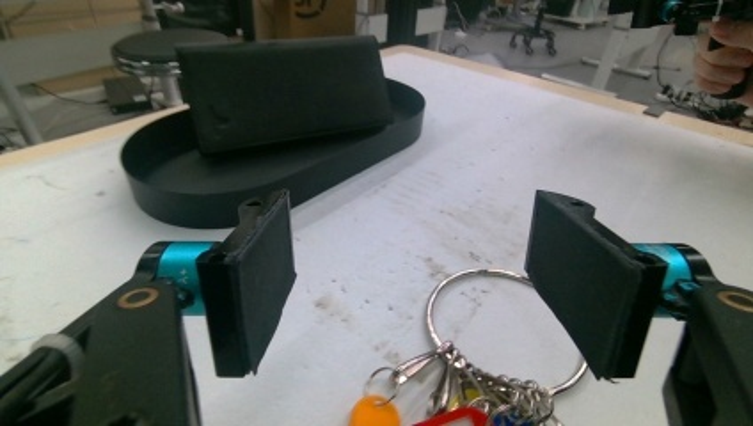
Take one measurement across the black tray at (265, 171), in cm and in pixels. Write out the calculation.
True span ≈ 24.4 cm
Opposite edges: (127, 180), (416, 137)
Span in the image = √((416 - 127)² + (180 - 137)²) = 292 px
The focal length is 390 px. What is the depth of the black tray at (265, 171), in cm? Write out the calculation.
Depth = focal length × true span / span in the image = 390 × 24.4 / 292 = 32.6 cm
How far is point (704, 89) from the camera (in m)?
0.373
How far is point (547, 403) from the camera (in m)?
0.164
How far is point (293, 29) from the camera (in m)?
2.451
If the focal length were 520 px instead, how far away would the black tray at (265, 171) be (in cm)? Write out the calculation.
Depth = focal length × true span / span in the image = 520 × 24.4 / 292 = 43.5 cm
